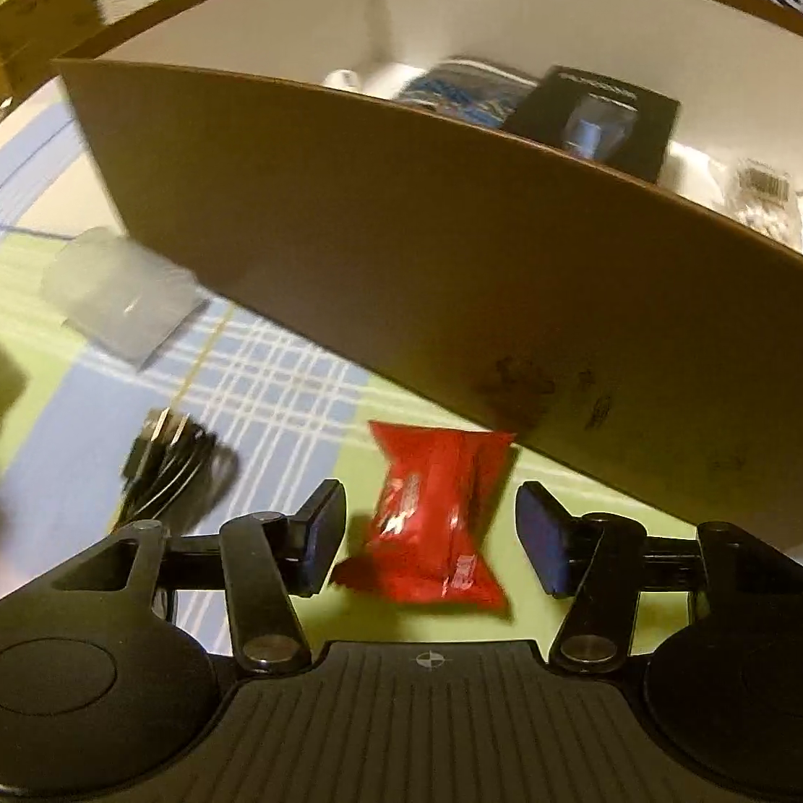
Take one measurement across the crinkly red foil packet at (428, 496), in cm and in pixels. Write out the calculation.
Physical size ~ 4.8 cm
Edges: (419, 606), (434, 428)
Size in pixels = sqrt((434 - 419)**2 + (606 - 428)**2) = 179 px
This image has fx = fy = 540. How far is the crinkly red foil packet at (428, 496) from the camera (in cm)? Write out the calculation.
Depth = focal length * physical size / size in pixels = 540 * 4.8 / 179 = 14.5 cm
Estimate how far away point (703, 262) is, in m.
0.10
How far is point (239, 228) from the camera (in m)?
0.18
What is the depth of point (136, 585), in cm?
6.6
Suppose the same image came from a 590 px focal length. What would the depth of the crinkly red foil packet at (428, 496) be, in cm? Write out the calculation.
Depth = focal length * physical size / size in pixels = 590 * 4.8 / 179 = 15.8 cm
